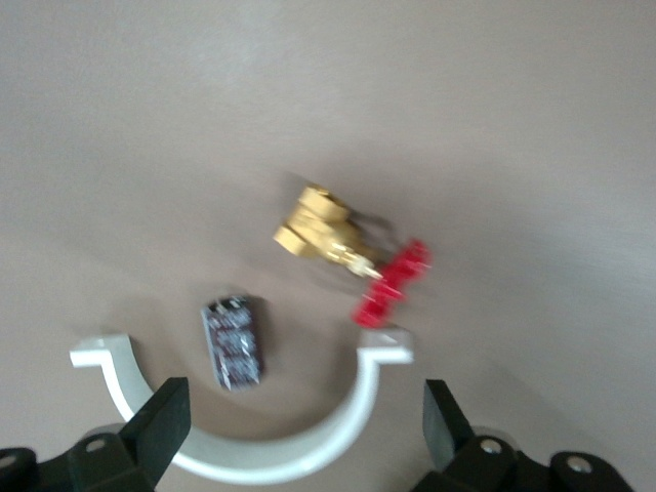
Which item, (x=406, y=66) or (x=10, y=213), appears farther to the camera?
(x=10, y=213)

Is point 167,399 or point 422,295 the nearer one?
point 167,399

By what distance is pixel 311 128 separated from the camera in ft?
0.693

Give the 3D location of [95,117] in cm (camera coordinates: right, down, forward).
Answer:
(-13.2, -7.4, 22.0)

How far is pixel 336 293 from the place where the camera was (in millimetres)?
233

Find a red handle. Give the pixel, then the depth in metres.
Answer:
[382,294], 0.182 metres

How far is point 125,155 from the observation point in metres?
0.224

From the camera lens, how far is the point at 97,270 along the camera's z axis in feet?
0.799

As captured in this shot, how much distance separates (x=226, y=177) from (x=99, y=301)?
117 mm

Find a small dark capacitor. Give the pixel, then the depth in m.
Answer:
(233,341), 0.218 m

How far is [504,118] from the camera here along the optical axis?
0.201 metres

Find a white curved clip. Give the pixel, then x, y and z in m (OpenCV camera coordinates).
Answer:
(257,464), at (-0.046, 0.135, 0.248)

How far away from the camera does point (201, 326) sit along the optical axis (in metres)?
0.247

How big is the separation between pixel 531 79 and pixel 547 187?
5.5 centimetres

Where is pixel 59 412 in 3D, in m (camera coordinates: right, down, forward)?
(-0.188, 0.113, 0.273)

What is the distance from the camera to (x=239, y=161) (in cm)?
21.9

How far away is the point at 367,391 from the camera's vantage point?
221 mm

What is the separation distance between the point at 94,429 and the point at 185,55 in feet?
0.820

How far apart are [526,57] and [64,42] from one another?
0.789 ft

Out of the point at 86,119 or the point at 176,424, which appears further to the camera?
the point at 86,119
